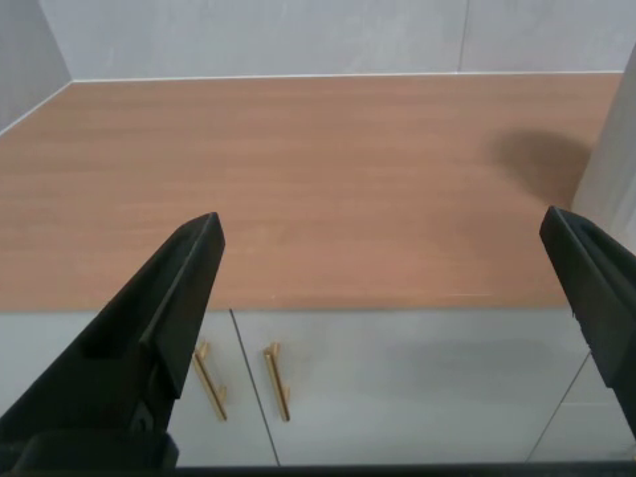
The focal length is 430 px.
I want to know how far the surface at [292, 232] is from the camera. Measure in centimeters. 48.1 cm.
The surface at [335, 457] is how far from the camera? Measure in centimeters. 69.6 cm.
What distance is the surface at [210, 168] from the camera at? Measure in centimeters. 59.9 cm.
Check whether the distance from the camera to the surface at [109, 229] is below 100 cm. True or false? True.
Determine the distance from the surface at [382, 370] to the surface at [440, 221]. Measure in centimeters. 18.8 cm.
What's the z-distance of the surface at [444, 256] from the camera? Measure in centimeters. 43.7 cm.
